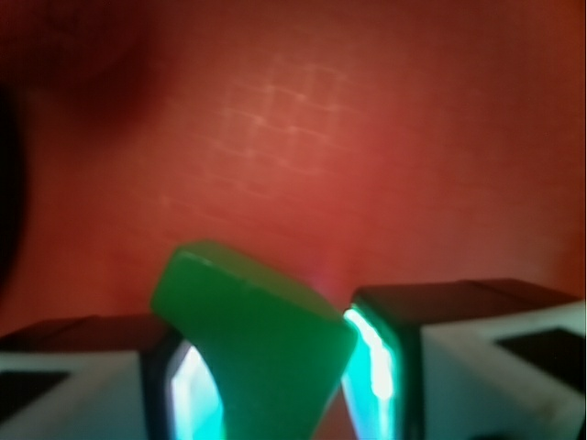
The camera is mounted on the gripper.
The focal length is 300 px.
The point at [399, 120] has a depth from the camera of 2.8 in.
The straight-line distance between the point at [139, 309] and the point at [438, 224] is 2.9 in.
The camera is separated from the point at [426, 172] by 2.8 in.
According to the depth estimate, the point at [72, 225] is 2.6 in from the camera.
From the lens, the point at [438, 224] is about 2.9 in away.
